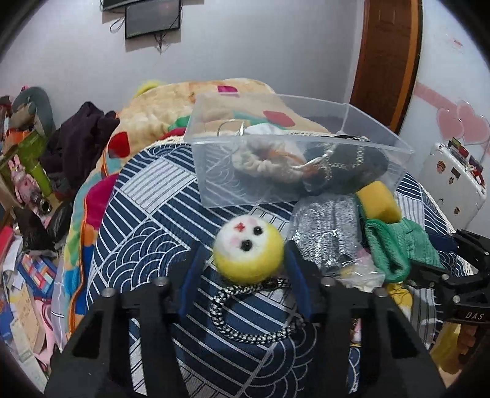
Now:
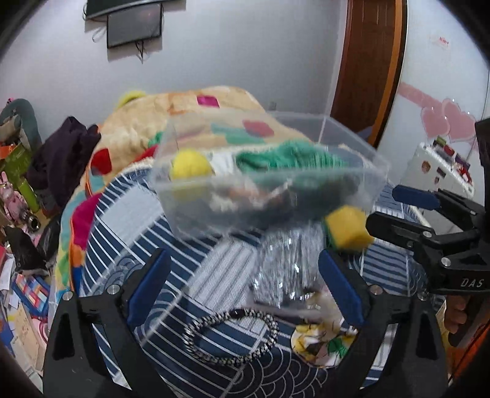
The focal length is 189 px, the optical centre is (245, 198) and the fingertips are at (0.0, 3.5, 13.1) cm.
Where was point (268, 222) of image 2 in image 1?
[300, 195]
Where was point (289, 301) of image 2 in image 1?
[326, 268]
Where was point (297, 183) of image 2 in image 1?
[337, 152]
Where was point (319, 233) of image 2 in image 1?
[351, 206]
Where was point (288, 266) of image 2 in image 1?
[324, 233]
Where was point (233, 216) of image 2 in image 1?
[266, 185]
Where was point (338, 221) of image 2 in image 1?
[370, 194]
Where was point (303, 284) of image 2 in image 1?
[341, 252]
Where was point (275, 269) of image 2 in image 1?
[312, 236]
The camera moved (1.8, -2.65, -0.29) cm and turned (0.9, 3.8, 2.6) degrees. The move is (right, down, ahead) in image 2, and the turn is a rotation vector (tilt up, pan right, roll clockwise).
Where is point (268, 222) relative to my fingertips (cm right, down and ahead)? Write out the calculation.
Same point in image 1: (300, 195)
Lens distortion: small
Corrected for the turn = (300, 195) rotated by (-0.9, -3.8, -2.6) degrees = (287, 196)
Shift in y = 196 - 222 = -26 px
Pixels from centre = 196 - 198 = -2 px
Depth = (focal length × move down - pixels from centre × move ahead) / shift = (189 × (-2.65) - (-2) × (-0.29)) / (-26) = (-500.85 - 0.58) / (-26) = -501.43 / (-26) = 19.3 cm
Right of the camera = (x - centre x) × depth / focal length = (268 - 245) × 19.3 / 189 = 2.3 cm
Down from the camera = (y - centre y) × depth / focal length = (222 - 198) × 19.3 / 189 = 2.5 cm
Offset = (right, down, depth) - fingertips = (2.3, 2.5, 19.3) - (0.0, 3.5, 13.1) = (2.3, -1.0, 6.2) cm
Would the fingertips close on that exact spot? no
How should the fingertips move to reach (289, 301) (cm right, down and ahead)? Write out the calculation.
Same point in image 1: (326, 268)
Lens distortion: too large to triangulate
Depth by eye ≈ 11.6 cm
Right of the camera ≈ 3.1 cm
Down from the camera ≈ 7.2 cm
Offset = (right, down, depth) - fingertips = (3.1, 7.2, 11.6) - (0.0, 3.5, 13.1) = (3.1, 3.7, -1.5) cm
Would the fingertips close on that exact spot? no
